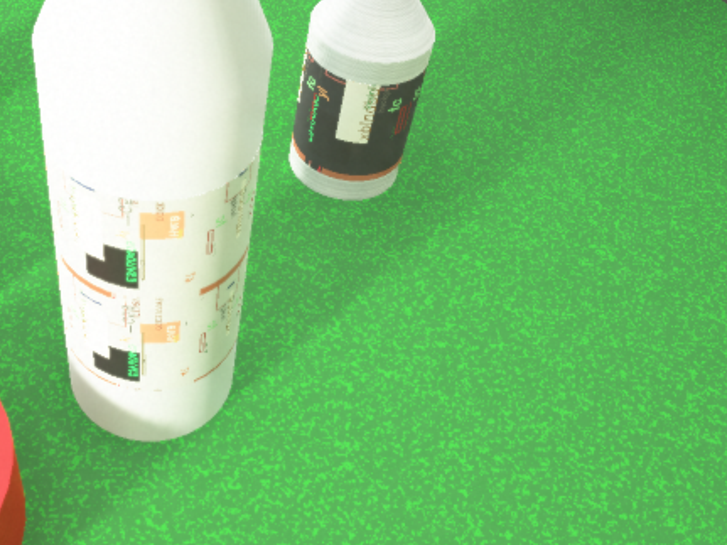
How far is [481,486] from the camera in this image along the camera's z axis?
40.2 centimetres

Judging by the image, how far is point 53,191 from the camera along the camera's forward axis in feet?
0.955

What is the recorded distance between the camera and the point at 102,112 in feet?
0.807

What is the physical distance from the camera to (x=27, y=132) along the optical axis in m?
0.495

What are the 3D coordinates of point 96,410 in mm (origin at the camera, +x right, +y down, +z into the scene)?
(-115, 60, 374)

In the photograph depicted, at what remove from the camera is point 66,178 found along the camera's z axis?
27.5 cm

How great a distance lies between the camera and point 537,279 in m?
0.490

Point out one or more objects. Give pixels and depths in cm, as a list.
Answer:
- bottle (361,75): 43.9 cm

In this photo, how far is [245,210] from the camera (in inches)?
12.13

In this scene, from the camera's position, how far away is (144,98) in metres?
0.243
